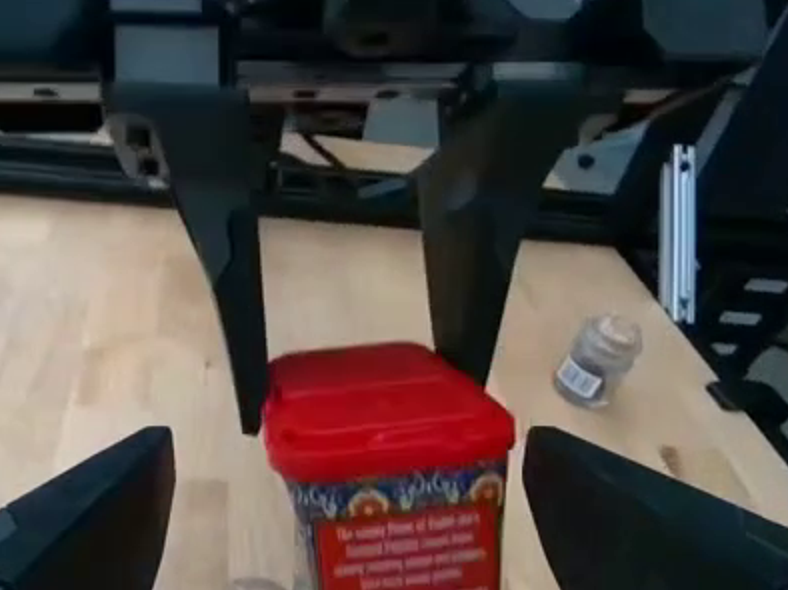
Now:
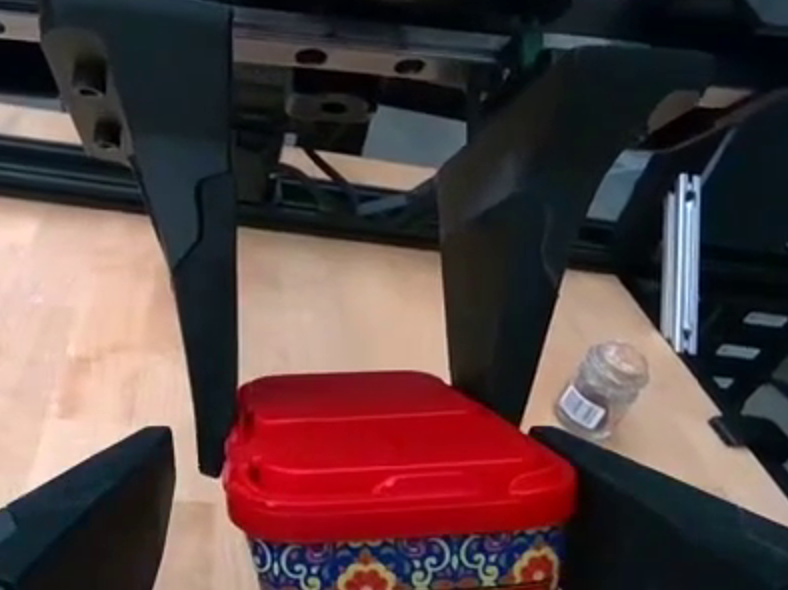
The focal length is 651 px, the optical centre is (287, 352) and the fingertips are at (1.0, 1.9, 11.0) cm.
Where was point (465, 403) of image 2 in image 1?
[443, 368]
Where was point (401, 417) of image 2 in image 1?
[392, 384]
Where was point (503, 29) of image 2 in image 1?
[461, 58]
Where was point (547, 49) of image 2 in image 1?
[494, 80]
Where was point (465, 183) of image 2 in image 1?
[436, 186]
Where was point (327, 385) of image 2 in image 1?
[336, 358]
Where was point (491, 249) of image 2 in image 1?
[454, 240]
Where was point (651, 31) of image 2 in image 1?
[584, 53]
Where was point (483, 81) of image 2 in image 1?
[447, 98]
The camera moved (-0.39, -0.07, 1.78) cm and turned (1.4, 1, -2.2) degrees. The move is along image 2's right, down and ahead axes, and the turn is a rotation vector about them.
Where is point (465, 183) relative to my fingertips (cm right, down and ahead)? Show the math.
Match in image 1: (436, 186)
Lens distortion: small
Corrected for the turn = (436, 186) rotated by (-1.4, -1, 2.2) degrees = (429, 209)
Disparity in x = 429 - 465 = -36 px
Pixels from centre = 429 - 287 = 142 px
Depth = (focal length · move right - pixels from centre · move ahead) / disparity = (651 · (-0.39) - 142 · 1.78) / (-36) = (-253.89 - 252.76) / (-36) = -506.65 / (-36) = 14.1 cm
Right of the camera = (x - centre x) · depth / focal length = (465 - 287) · 14.1 / 651 = 3.9 cm
Down from the camera = (y - centre y) · depth / focal length = (183 - 352) · 14.1 / 651 = -3.7 cm
Offset = (right, down, depth) - fingertips = (3.9, -3.7, 14.1) - (1.0, 1.9, 11.0) = (2.9, -5.6, 3.1) cm
Is that point where the fingertips would close? no
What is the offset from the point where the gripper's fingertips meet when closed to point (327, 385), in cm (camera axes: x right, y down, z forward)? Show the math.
Match in image 1: (336, 358)
Lens distortion: small
Corrected for the turn = (336, 358) rotated by (-1.4, -1, 2.2) degrees = (324, 376)
Disparity in y = 376 - 385 = -9 px, too small to triangulate
Depth ≈ 12.2 cm
Right of the camera = (x - centre x) · depth / focal length = (327 - 287) · 12.2 / 651 = 0.7 cm
Down from the camera = (y - centre y) · depth / focal length = (385 - 352) · 12.2 / 651 = 0.6 cm
Offset = (right, down, depth) - fingertips = (0.7, 0.6, 12.2) - (1.0, 1.9, 11.0) = (-0.3, -1.3, 1.2) cm
Is that point where the fingertips would close? no
